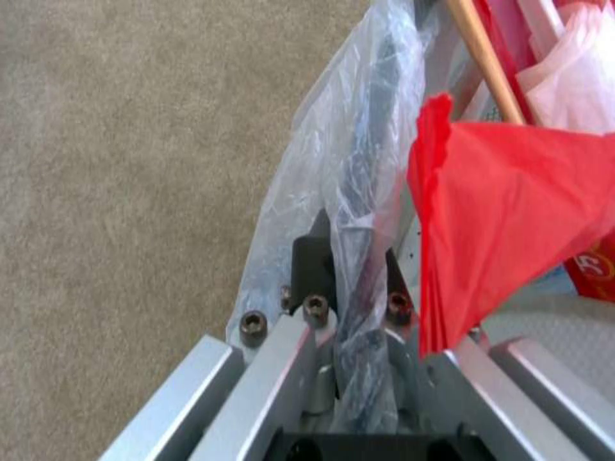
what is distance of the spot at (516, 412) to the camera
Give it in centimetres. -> 6.2 cm.
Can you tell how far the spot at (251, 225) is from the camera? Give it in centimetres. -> 41.5 cm.
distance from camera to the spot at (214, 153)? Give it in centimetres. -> 43.6 cm.
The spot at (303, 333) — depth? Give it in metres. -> 0.085 m.
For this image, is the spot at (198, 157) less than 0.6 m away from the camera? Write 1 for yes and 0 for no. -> 1
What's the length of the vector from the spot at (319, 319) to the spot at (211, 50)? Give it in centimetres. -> 47.8 cm.
